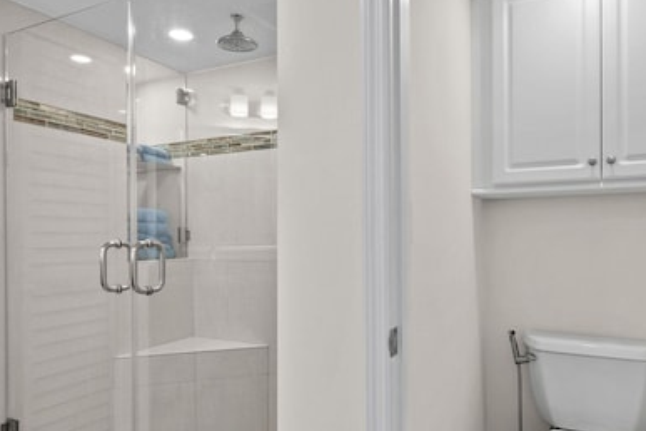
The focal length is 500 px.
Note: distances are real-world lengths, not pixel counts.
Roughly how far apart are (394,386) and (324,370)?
0.16m

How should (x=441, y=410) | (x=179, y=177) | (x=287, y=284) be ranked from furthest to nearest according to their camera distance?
(x=179, y=177), (x=441, y=410), (x=287, y=284)

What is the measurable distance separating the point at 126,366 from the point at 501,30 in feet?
6.07

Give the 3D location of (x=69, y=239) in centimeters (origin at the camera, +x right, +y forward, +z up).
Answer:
(-98, 195, -10)

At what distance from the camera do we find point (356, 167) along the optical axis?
42.9 inches

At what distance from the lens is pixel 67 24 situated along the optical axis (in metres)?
2.01

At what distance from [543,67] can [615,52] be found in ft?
0.75

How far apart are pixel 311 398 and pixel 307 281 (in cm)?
27

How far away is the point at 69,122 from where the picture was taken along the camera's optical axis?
6.49 ft

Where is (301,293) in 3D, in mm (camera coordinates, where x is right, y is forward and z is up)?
(-50, 1145, -183)

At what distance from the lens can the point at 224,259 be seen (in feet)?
5.51

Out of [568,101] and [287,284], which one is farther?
[568,101]

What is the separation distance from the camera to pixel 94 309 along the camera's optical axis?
6.14 feet

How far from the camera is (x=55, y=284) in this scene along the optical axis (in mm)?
1960

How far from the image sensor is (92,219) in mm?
1905

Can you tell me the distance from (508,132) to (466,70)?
0.28 meters

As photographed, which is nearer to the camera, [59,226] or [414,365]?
[414,365]

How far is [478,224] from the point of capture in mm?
1997

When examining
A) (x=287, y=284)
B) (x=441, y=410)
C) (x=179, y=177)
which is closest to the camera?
(x=287, y=284)

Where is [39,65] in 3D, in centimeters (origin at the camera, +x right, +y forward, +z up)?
(-110, 203, 57)

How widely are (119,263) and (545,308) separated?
1.65 metres

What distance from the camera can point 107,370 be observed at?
5.94 ft

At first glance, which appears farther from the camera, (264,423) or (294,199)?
(264,423)
